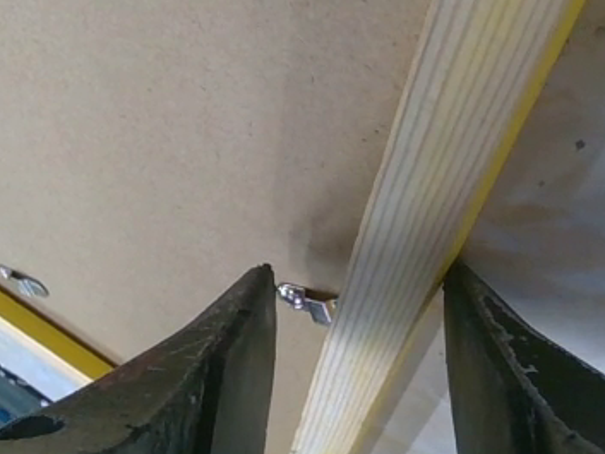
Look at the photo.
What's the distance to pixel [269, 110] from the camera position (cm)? Approximately 14.3 centimetres.
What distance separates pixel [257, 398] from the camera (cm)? Approximately 11.9 centimetres.
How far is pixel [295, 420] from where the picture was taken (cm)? Approximately 23.1 centimetres.
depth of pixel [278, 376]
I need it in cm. Approximately 21.9 centimetres.
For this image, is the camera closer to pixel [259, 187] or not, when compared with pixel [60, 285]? Yes.
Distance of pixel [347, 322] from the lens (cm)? Approximately 15.7 centimetres.
